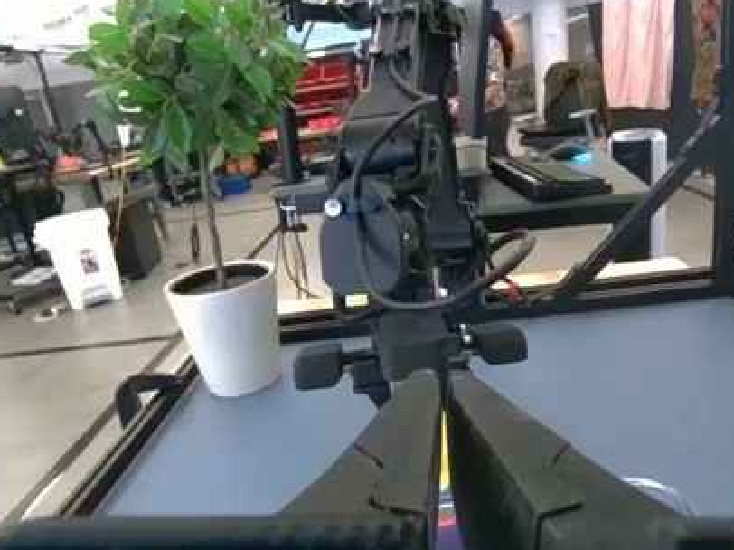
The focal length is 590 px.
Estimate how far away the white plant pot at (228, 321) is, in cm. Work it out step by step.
True size: about 10.5 cm
Edge pixels: (187, 339), (278, 320)
Apparent size = sqrt((278 - 187)^2 + (339 - 320)^2) = 93 px
Depth = focal length * true size / apparent size = 590 * 10.5 / 93 = 66.6 cm
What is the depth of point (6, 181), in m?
3.929
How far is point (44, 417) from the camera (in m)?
2.557
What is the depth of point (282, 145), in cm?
126.4
